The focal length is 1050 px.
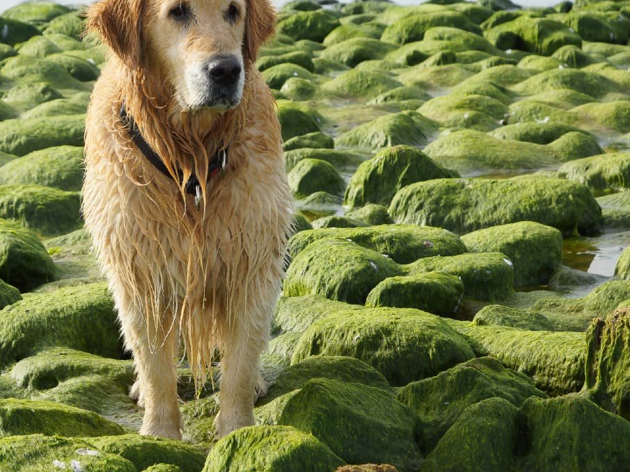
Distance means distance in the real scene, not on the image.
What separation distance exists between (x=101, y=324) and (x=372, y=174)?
4.46 meters

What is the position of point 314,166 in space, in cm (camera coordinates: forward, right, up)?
(1167, -1, 78)

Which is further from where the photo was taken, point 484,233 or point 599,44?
point 599,44

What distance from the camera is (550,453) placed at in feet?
17.5

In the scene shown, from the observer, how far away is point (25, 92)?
15927mm

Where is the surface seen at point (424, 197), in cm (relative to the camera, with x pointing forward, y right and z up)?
(1056, 111, 39)

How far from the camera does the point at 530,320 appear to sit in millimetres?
7687

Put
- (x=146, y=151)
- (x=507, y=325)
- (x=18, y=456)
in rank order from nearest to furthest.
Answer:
1. (x=18, y=456)
2. (x=146, y=151)
3. (x=507, y=325)

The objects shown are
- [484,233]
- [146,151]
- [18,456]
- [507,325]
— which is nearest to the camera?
[18,456]

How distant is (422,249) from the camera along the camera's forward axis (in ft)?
29.9

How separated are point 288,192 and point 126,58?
1192 millimetres

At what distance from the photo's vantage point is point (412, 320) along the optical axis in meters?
6.97

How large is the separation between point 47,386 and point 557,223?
17.7ft

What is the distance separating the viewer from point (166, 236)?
5.72 m

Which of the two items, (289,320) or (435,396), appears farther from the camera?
(289,320)

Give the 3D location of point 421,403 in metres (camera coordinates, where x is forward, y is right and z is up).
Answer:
(6.14, 0.62, -0.98)

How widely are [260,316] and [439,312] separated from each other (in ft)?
7.67

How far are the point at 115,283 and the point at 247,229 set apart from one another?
848 millimetres

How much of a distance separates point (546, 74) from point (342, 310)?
10371 mm

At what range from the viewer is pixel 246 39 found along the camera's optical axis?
19.0 ft

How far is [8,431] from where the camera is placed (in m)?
5.46

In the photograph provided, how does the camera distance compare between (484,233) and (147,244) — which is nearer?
(147,244)

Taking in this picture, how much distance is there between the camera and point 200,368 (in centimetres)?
642
